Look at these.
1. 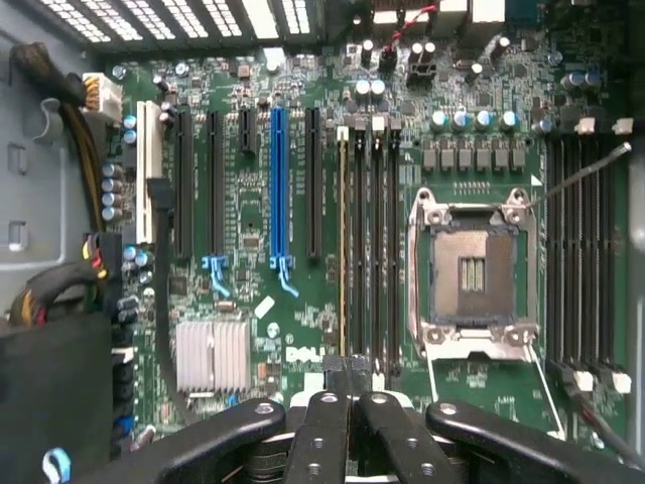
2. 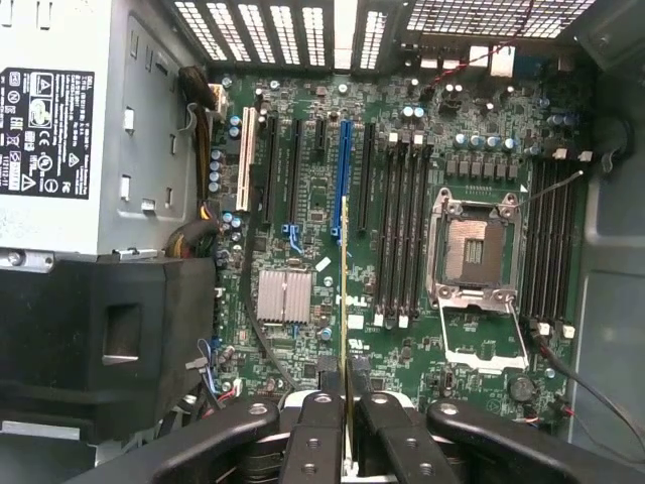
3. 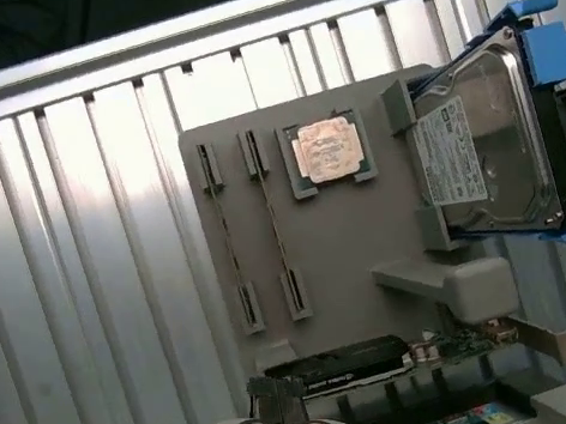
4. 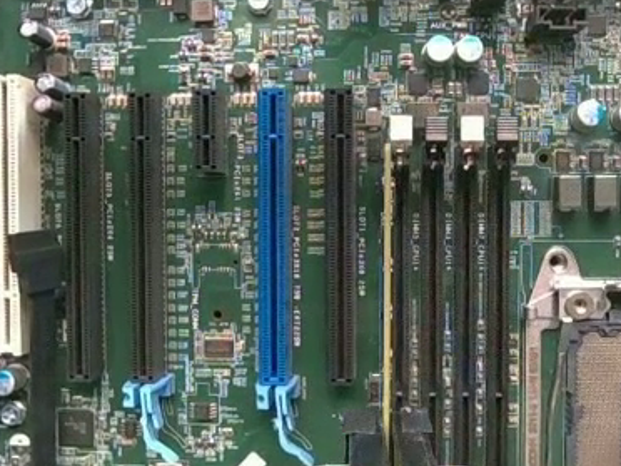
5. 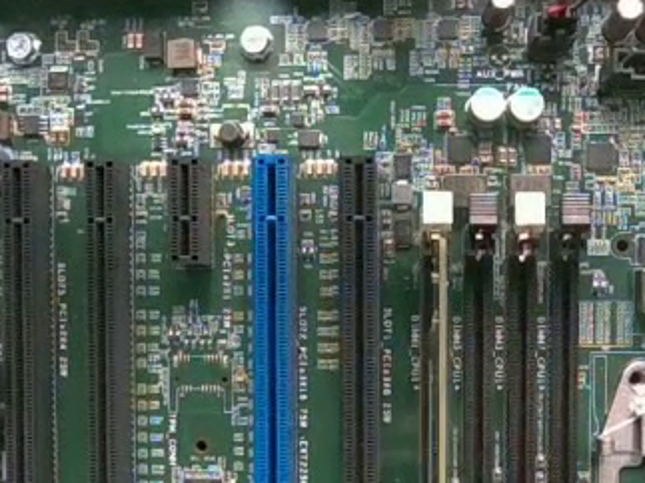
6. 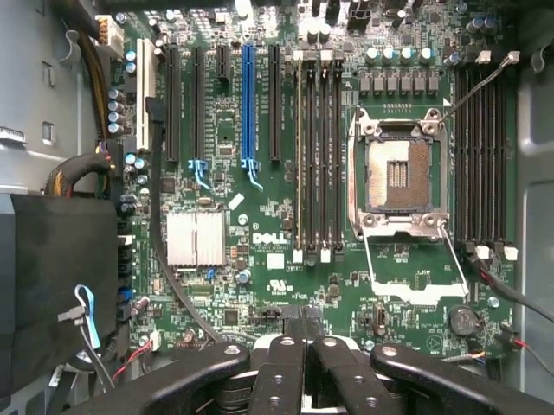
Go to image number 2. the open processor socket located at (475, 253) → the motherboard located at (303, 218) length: 5.9in
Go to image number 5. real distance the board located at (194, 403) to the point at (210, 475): 0.7in
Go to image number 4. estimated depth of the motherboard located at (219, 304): 8.4in
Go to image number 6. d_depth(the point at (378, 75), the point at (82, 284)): 2.1in
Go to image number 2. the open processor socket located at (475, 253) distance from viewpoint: 13.3in
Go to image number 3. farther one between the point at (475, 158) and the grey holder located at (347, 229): The grey holder located at (347, 229)
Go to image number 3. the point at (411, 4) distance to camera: 15.5in
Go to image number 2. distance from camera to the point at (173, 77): 11.0in
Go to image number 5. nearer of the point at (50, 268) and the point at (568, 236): The point at (568, 236)
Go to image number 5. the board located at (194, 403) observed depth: 7.7in
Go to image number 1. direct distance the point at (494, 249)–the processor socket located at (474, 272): 0.7in
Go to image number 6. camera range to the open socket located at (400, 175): 10.5in
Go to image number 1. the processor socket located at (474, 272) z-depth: 9.4in
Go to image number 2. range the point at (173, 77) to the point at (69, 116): 3.9in
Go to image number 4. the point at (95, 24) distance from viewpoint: 8.5in
